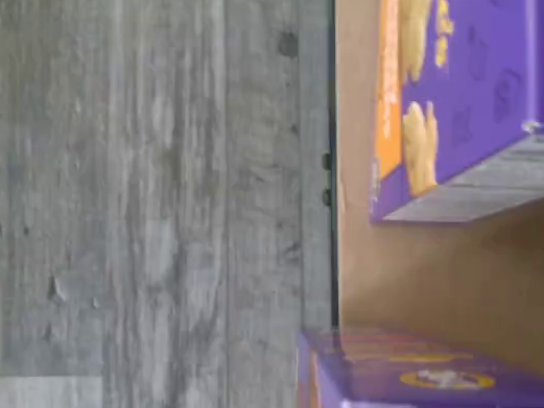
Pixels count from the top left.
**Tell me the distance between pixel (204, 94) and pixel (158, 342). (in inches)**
6.2 in

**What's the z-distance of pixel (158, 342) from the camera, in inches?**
15.1 in

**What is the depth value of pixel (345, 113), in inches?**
13.3 in

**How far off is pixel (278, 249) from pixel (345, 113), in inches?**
4.0 in

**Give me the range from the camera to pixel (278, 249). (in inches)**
15.5 in

